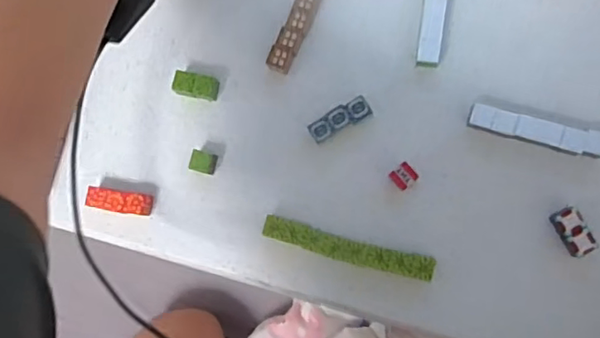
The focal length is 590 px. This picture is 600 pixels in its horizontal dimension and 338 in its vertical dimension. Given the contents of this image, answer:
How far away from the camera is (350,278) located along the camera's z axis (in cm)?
57.1

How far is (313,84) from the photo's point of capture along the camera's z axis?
590 mm

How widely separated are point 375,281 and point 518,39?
0.27m

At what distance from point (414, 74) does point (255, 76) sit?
0.520 ft

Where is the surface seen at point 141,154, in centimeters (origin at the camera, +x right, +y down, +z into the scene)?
(-16.4, -1.5, 61.2)

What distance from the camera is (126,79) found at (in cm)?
62.2

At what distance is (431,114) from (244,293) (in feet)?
1.36

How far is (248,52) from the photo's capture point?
0.60 metres

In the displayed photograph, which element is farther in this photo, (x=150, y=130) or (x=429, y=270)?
(x=150, y=130)

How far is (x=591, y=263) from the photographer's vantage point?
54.0 centimetres

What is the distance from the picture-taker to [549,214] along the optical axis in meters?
0.54

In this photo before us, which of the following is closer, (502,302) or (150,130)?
(502,302)

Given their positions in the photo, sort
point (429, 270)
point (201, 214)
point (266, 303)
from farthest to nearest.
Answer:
point (266, 303), point (201, 214), point (429, 270)

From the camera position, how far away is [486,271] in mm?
546

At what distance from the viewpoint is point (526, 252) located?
1.786ft

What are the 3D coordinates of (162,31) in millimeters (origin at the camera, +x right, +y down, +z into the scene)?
(-144, -143, 618)

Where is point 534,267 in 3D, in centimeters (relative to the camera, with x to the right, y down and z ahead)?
(21.5, 9.1, 54.3)

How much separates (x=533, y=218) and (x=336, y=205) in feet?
0.60

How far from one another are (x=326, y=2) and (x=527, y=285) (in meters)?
0.33

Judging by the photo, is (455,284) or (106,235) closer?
(455,284)

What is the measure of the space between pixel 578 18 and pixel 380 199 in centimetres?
25.3

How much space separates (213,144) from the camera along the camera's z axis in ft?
1.97

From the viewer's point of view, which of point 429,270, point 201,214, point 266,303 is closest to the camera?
point 429,270
